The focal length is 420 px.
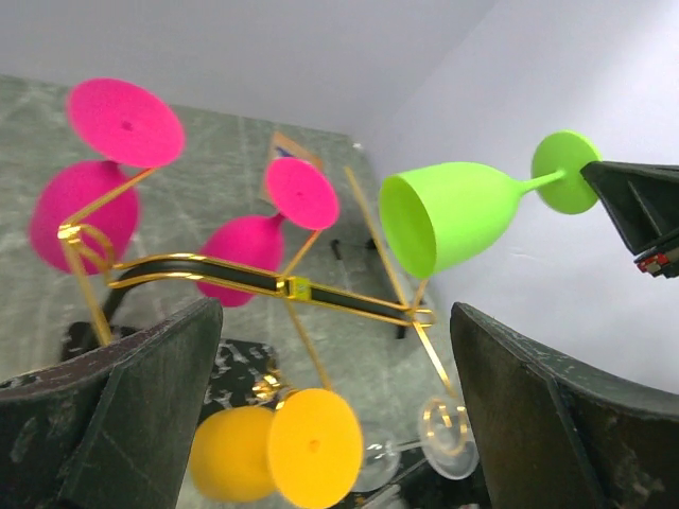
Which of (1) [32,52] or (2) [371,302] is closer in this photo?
(2) [371,302]

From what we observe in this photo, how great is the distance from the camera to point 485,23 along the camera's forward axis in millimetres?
858

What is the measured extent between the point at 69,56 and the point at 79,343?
0.441 m

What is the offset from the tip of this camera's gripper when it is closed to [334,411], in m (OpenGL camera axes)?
(-0.004, -0.092, -0.146)

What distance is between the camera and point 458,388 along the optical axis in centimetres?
82.3

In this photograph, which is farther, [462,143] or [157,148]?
[462,143]

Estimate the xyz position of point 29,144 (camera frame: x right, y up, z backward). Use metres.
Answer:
(-0.423, 0.154, -0.562)

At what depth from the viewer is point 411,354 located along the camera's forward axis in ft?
2.593

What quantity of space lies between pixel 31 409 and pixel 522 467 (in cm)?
9.4

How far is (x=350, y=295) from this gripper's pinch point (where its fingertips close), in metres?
0.219

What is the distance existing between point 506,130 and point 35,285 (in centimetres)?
83.9

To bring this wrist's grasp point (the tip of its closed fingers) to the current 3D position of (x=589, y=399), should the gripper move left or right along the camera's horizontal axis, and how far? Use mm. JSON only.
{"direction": "right", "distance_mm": 41}

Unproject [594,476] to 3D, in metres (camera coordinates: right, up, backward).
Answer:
(0.041, -0.035, -0.066)

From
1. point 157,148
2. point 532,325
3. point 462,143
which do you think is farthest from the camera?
point 462,143

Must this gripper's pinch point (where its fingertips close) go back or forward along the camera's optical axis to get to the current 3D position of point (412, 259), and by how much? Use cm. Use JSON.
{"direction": "forward", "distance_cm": 17.7}

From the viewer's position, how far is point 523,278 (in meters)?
0.840

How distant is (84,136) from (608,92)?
31.58 inches

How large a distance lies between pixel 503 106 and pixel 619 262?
374 mm

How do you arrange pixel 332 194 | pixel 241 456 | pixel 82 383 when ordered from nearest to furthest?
pixel 82 383 < pixel 241 456 < pixel 332 194

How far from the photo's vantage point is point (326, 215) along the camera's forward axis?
1.213 ft

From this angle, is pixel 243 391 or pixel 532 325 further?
pixel 532 325

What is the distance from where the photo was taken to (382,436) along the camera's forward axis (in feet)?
1.806

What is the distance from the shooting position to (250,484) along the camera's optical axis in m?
0.320

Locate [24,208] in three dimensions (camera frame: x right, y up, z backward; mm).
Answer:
(-394, 62, -516)

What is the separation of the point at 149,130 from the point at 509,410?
292mm

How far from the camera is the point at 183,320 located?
0.119 m

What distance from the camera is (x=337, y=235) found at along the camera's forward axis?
847 millimetres
